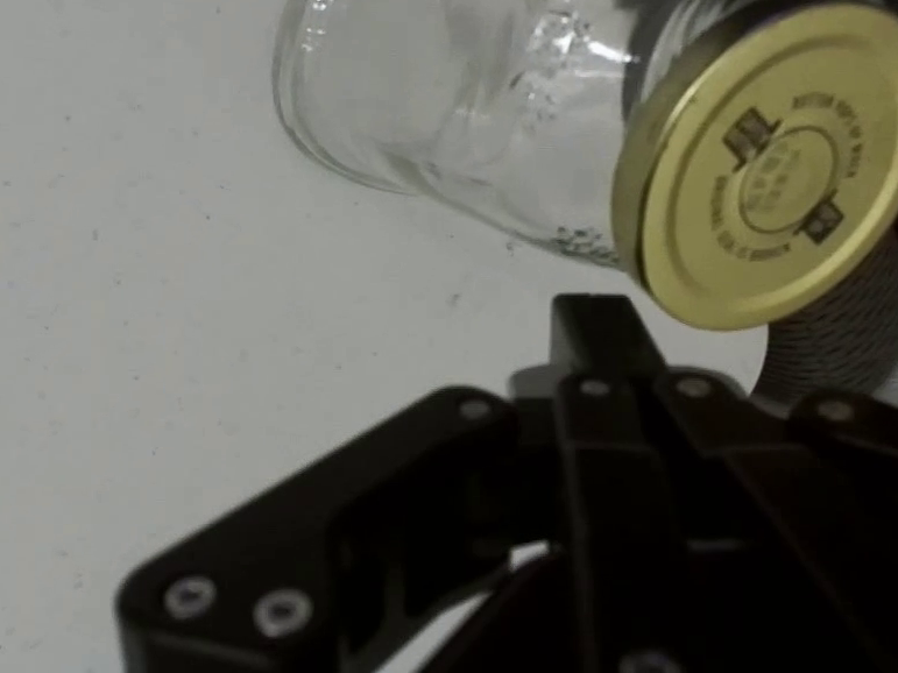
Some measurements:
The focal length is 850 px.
I'd like to know the width of the gold lid at pixel column 772, row 164. Use centimeters.
=> 6.6
